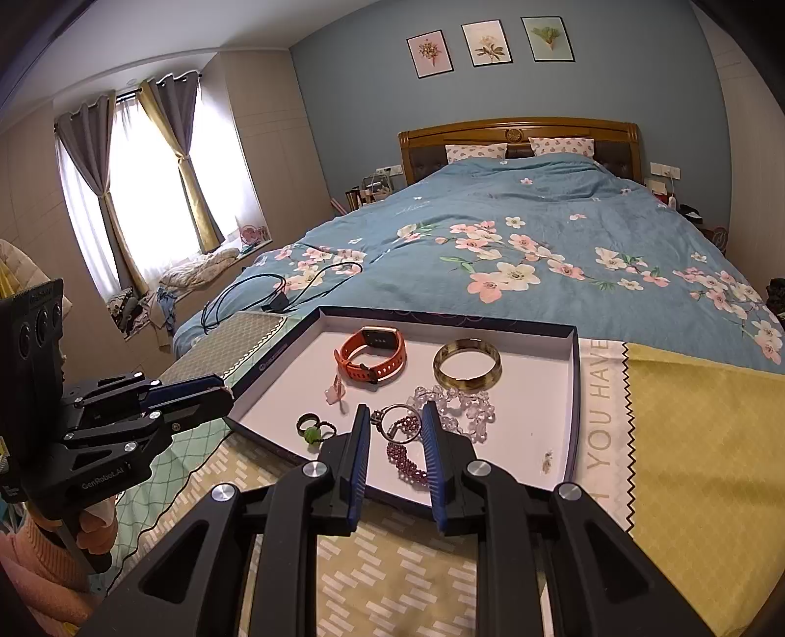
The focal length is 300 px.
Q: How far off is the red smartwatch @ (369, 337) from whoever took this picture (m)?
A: 0.318
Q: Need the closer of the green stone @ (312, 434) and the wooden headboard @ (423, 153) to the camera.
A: green stone
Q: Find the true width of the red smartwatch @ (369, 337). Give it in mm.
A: 68
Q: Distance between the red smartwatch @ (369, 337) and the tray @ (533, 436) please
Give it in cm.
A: 19.1
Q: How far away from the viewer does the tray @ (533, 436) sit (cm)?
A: 19.6
